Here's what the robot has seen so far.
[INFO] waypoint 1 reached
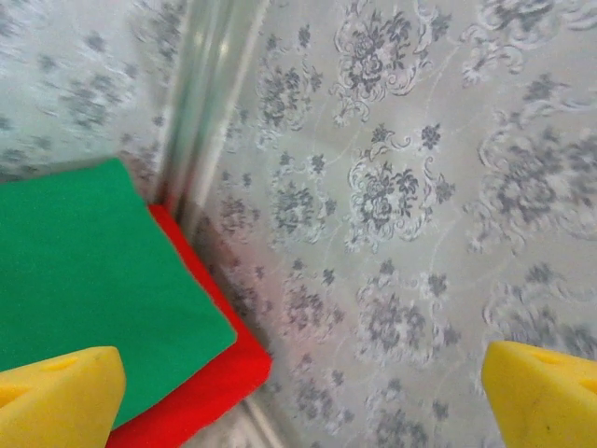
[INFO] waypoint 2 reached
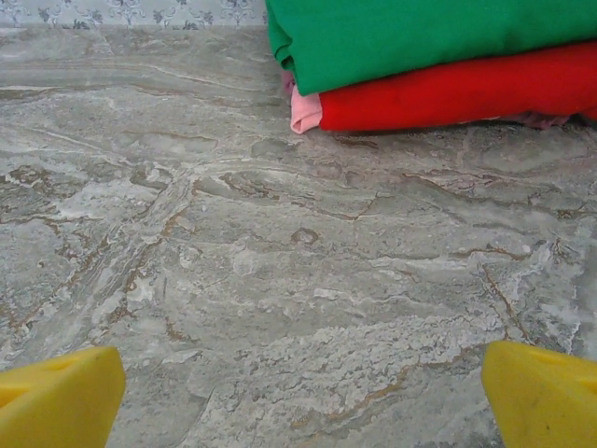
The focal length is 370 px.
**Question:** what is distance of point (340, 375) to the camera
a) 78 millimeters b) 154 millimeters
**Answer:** b

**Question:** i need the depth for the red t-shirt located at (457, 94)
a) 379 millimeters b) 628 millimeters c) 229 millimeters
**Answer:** c

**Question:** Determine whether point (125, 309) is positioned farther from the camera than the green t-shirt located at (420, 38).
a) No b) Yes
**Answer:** a

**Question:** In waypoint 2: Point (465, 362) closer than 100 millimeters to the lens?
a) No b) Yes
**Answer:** a

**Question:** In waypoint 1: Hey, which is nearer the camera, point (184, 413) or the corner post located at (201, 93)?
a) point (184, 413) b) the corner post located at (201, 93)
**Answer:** a

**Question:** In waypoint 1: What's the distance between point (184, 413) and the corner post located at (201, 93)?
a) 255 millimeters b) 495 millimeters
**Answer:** a

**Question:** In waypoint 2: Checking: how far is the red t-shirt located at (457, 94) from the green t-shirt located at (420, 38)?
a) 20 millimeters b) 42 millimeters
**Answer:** b

